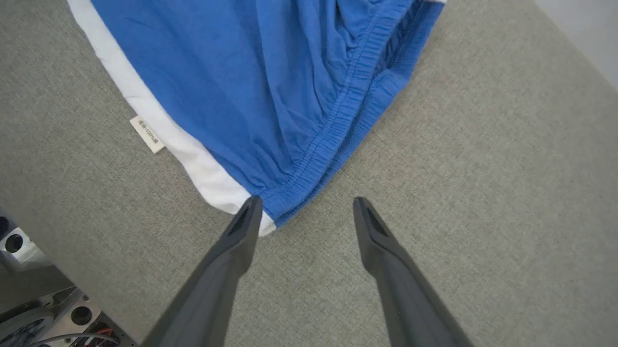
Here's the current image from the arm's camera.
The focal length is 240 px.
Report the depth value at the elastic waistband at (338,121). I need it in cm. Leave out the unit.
14.4

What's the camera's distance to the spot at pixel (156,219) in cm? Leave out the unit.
15.1

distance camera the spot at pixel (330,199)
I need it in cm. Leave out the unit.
16.0

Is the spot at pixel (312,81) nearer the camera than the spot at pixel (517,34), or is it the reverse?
spot at pixel (312,81)

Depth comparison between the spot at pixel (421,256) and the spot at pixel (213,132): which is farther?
spot at pixel (421,256)

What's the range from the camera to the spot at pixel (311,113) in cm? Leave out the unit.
14.5

